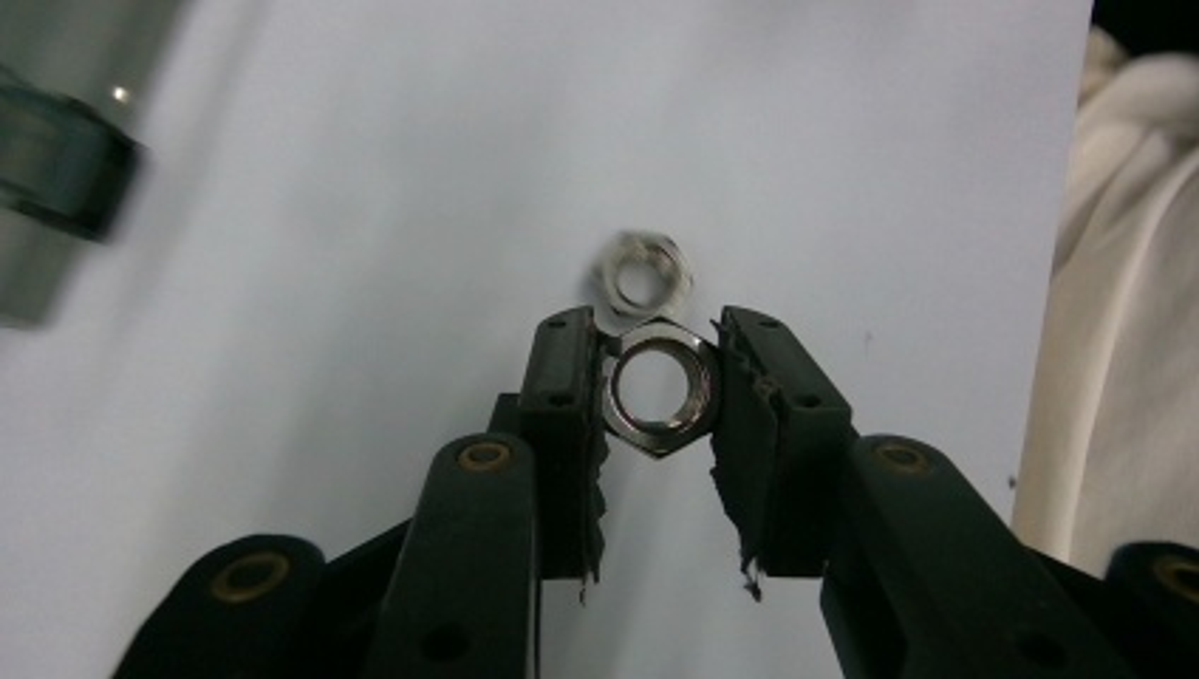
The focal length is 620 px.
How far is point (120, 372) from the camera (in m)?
0.15
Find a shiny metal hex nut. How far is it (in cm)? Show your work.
Location: (660, 437)
Endpoints: (648, 452), (676, 325)
Span in the image = sqrt((676 - 648)**2 + (452 - 325)**2) = 130 px
Physical span ~ 2.0 cm
Depth = focal length * physical span / span in the image = 620 * 2.0 / 130 = 9.5 cm
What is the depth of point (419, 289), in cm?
15.3
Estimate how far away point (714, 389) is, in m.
0.09
